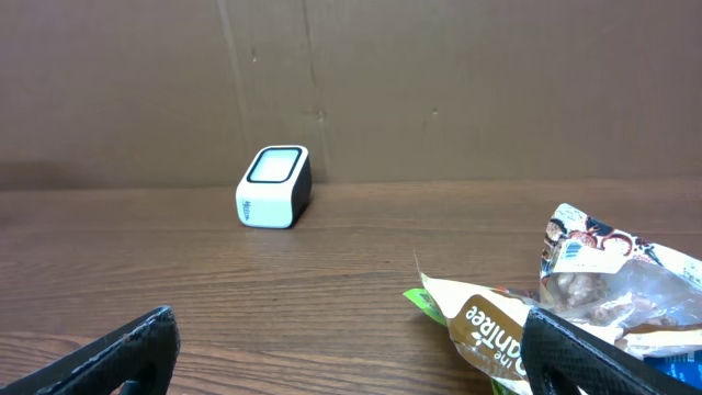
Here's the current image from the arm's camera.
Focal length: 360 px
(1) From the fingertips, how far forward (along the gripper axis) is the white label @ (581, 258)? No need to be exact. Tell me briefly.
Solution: The white label @ (581, 258): 15 cm.
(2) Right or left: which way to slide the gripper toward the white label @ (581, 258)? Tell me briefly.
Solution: Right for the white label @ (581, 258).
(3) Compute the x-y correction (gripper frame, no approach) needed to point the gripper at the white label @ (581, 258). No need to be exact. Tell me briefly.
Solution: Move the gripper 17 cm right and 8 cm down.
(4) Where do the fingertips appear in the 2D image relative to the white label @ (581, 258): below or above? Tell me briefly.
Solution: The fingertips appear below the white label @ (581, 258) in the 2D image.
